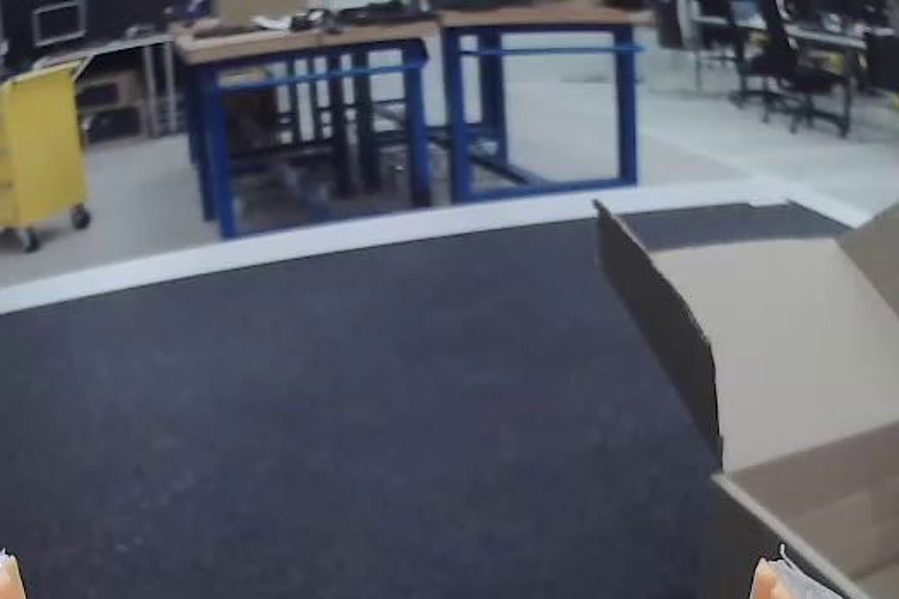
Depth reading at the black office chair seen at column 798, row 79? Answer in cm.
682.5 cm
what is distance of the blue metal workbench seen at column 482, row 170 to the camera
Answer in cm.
447.9 cm
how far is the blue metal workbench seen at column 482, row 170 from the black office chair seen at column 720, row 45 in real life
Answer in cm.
475.8 cm
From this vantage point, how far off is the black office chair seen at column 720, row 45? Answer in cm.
769.5 cm
